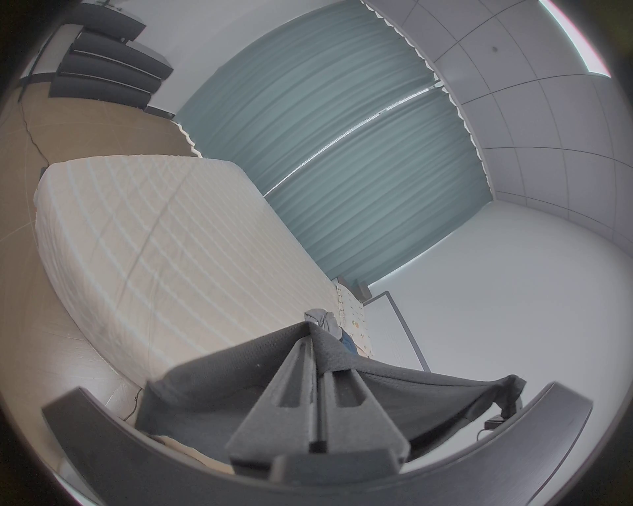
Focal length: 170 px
Q1. What's the depth to the point at (x=368, y=116)? Use a full sentence.
A1. In this image, the depth of the point at (x=368, y=116) is roughly 1.43 metres.

Q2. What's the z-distance of the point at (x=305, y=274) from the camera? Use a full sentence.
A2. Measured from the camera, the point at (x=305, y=274) is 1.33 metres away.

Q3. At what distance from the camera does the point at (x=410, y=320) appear? Use a full sentence.
A3. Relative to the camera, the point at (x=410, y=320) sits at a depth of 1.38 metres.

Q4. How far from the camera would you say the point at (x=355, y=108) is? Use a full sentence.
A4. In this image, the depth of the point at (x=355, y=108) is roughly 1.41 metres.

Q5. How far is the point at (x=305, y=274) located from the point at (x=410, y=320)? Use a full sentence.
A5. In the real scene, the point at (x=305, y=274) and the point at (x=410, y=320) are separated by 1.05 metres, point to point.

Q6. distance from camera to the point at (x=365, y=133)? Use a full sentence.
A6. The distance from the camera to the point at (x=365, y=133) is 1.51 metres.

